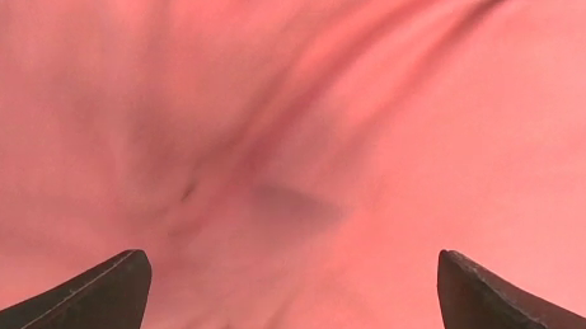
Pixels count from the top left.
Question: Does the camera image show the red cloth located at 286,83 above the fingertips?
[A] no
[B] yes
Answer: [B]

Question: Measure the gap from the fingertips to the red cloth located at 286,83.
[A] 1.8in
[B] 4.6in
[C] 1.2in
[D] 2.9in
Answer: [D]

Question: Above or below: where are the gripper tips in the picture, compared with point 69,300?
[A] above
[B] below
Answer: [A]

